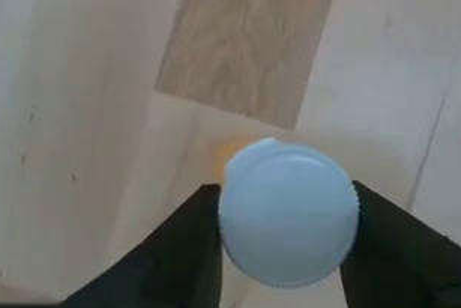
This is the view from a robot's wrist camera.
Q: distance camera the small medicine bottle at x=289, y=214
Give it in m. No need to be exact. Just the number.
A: 0.09
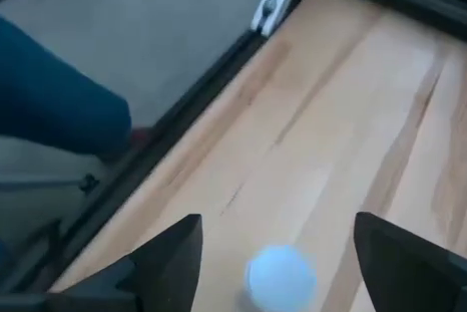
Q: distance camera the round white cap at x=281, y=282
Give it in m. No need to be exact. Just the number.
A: 0.12
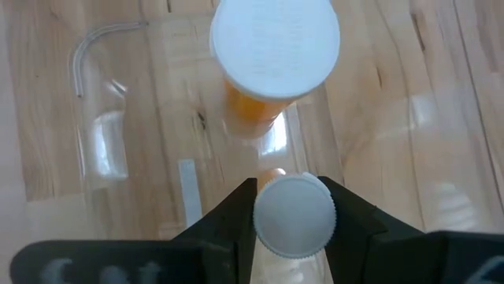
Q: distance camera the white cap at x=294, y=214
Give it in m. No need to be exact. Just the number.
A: 0.08
